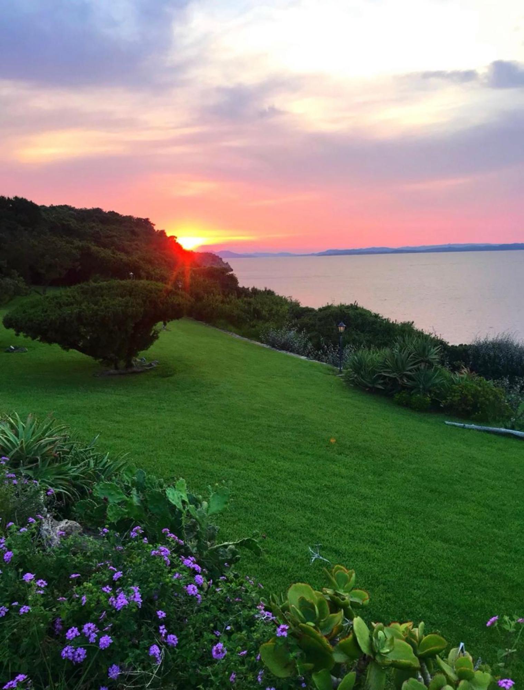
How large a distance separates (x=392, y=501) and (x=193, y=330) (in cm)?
1330

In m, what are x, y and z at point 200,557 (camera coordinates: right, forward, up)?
(-0.35, 2.73, -1.22)

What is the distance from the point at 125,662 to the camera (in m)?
1.71

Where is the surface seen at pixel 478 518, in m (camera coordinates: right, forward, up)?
(2.19, 4.83, -1.76)

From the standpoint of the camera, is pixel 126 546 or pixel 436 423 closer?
pixel 126 546

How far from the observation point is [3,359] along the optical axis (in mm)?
10766

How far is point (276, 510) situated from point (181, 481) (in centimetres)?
167

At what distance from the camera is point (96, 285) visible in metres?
10.0

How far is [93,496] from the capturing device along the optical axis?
12.2 feet

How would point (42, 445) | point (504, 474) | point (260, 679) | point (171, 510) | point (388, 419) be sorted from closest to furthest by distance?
point (260, 679)
point (171, 510)
point (42, 445)
point (504, 474)
point (388, 419)

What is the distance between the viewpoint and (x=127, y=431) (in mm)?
6219

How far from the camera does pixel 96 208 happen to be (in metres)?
39.9

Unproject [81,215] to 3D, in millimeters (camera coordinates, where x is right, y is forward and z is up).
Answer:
(-13994, 36906, 10020)

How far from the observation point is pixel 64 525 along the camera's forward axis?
2953 millimetres

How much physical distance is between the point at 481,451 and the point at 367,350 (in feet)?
18.8

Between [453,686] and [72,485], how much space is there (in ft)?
10.6

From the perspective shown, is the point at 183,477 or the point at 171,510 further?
the point at 183,477

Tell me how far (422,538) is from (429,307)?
4016 centimetres

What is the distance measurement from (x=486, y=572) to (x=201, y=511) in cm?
245

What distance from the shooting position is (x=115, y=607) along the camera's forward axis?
1818 mm

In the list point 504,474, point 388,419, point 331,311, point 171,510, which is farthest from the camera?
point 331,311

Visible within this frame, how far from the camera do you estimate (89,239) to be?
3047 cm

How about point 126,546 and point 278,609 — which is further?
point 126,546
